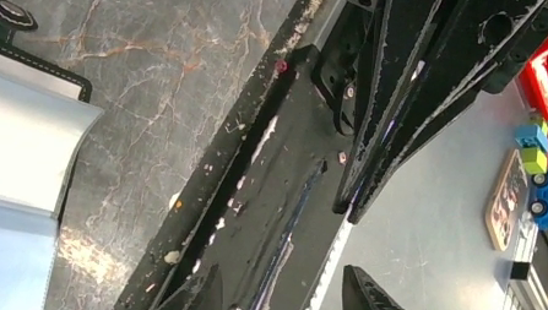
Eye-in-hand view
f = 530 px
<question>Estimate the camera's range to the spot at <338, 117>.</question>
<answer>About 44.1 cm</answer>
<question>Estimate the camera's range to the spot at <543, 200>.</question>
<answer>About 81.2 cm</answer>
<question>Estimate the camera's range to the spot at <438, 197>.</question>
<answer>About 58.7 cm</answer>
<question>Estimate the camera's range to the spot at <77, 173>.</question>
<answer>About 27.8 cm</answer>
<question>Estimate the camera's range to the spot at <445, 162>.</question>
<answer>About 60.5 cm</answer>
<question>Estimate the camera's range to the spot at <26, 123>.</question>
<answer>About 24.8 cm</answer>
